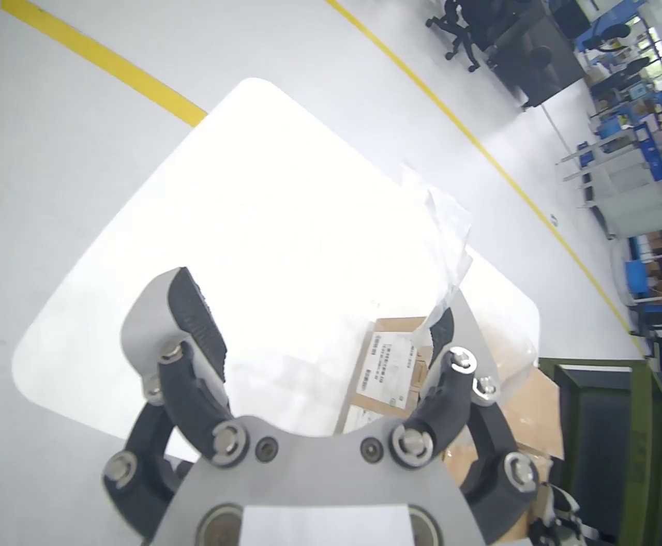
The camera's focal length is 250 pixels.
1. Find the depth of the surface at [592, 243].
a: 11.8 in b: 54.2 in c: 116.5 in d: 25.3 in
c
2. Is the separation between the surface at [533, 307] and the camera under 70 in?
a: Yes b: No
a
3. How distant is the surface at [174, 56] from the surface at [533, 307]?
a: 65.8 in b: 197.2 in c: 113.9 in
a
